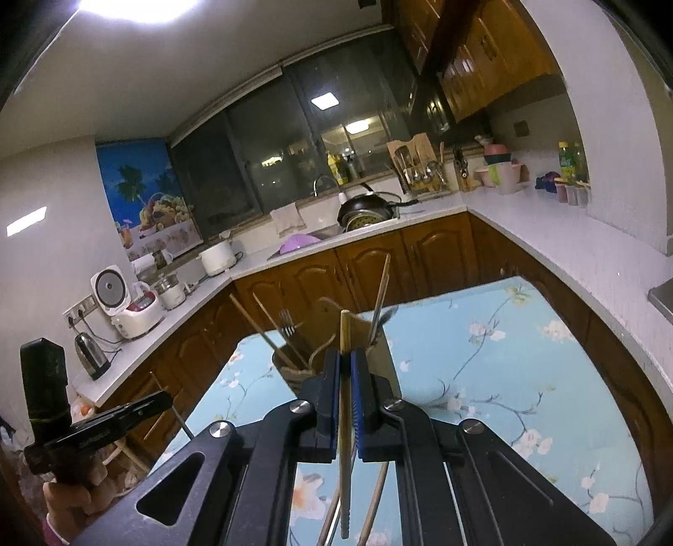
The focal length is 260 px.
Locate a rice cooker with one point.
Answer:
(126, 303)

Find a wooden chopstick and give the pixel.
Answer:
(345, 416)

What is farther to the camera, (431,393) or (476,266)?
(476,266)

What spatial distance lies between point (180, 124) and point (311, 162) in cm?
141.0

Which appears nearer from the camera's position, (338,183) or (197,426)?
(197,426)

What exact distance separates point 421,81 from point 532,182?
1075 millimetres

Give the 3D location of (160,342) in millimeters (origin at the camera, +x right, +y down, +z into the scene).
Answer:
(-821, 247, 947)

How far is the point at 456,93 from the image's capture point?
114.9 cm

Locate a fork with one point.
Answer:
[288, 324]

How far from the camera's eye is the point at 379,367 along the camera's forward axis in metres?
0.296

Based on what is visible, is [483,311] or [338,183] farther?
[338,183]

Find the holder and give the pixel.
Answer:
(303,366)

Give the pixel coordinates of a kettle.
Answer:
(94, 355)

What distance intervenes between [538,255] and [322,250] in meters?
1.042

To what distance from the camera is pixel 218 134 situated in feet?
5.914

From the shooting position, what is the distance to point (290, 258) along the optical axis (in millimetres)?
1395

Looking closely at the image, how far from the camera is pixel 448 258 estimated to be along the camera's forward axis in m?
1.244

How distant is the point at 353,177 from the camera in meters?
1.690

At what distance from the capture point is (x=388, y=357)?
1.042 feet

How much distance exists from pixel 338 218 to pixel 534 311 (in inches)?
46.65

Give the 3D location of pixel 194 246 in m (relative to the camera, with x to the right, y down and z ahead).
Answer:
(-1.340, -0.377, 2.069)

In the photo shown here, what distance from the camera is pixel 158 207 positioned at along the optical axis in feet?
5.613
